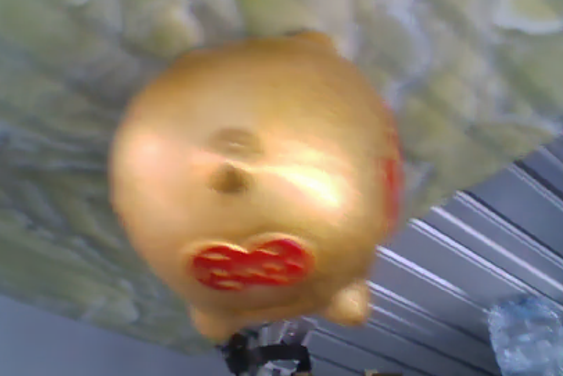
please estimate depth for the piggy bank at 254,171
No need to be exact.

about 24 centimeters

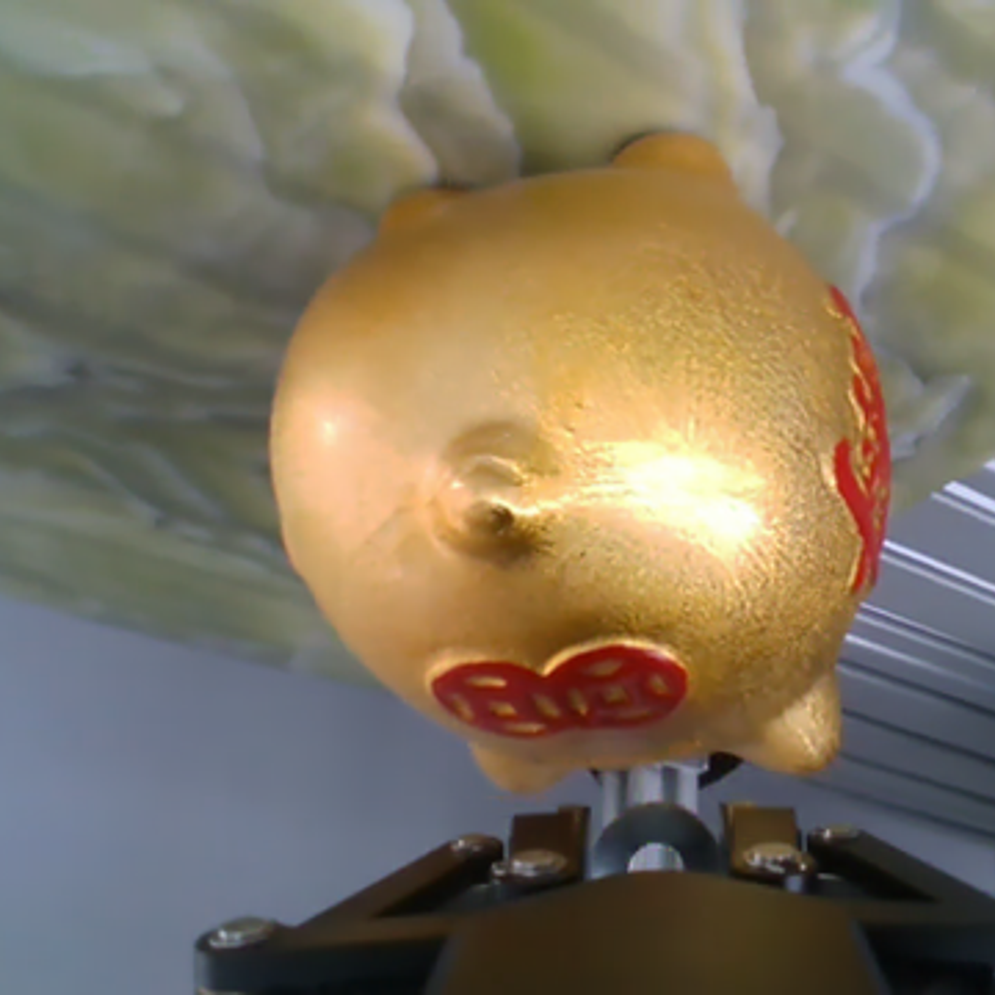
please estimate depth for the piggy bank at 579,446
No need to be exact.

about 21 centimeters

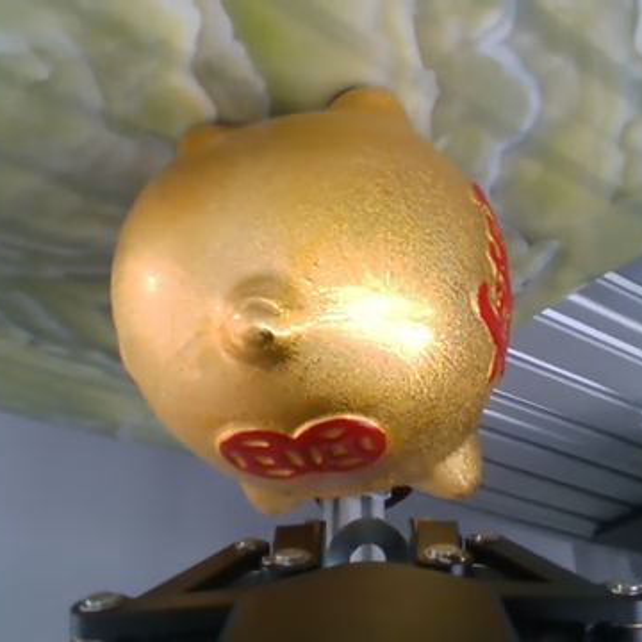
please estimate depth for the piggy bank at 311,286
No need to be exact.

about 21 centimeters

